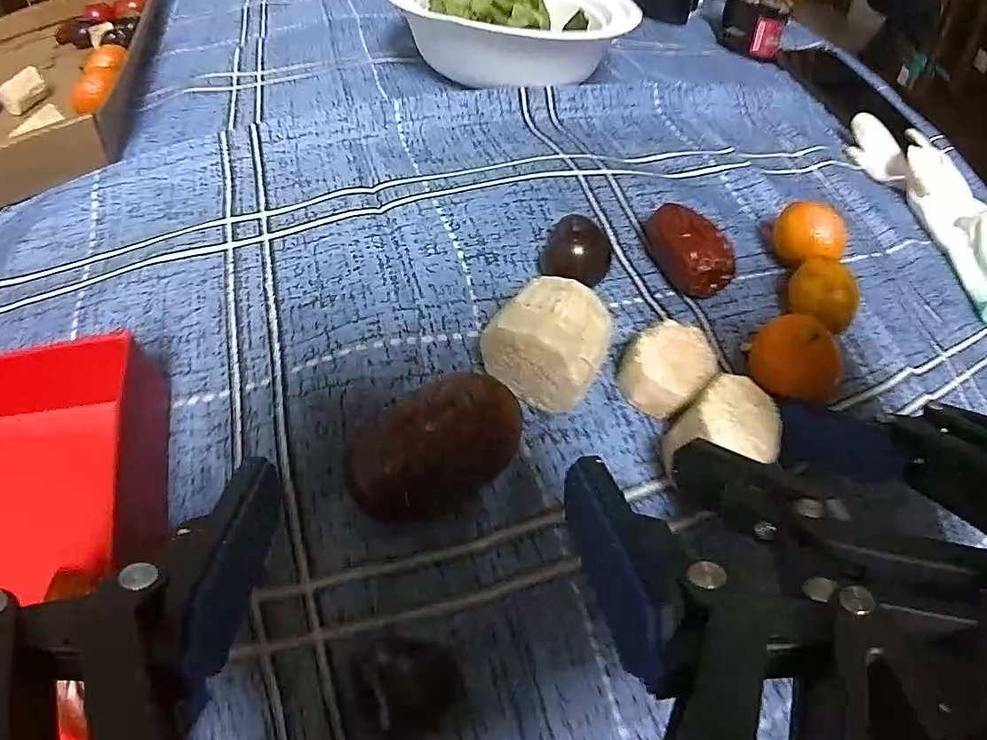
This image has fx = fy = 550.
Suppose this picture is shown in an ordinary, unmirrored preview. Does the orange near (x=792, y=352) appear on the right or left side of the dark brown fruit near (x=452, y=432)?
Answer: Right
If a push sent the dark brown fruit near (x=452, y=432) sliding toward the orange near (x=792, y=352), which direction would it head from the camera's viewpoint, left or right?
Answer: Right
